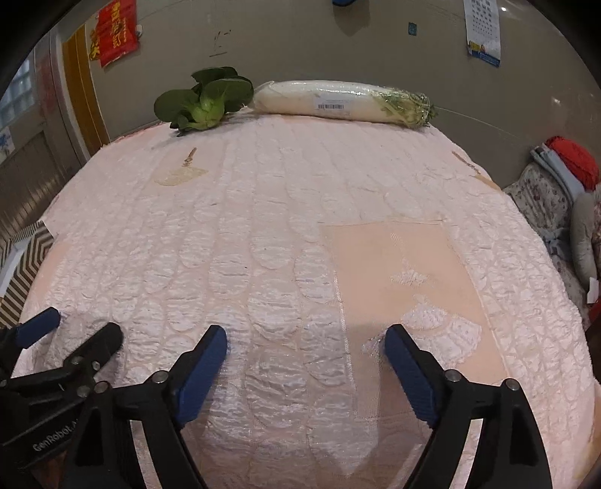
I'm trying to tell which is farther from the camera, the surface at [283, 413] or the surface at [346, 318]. The surface at [346, 318].
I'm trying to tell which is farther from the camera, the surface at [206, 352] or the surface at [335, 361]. The surface at [335, 361].
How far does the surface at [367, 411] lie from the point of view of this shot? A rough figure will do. 0.09 m.
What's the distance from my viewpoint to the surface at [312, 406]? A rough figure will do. 0.10 m.
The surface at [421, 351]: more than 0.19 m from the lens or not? Nope.
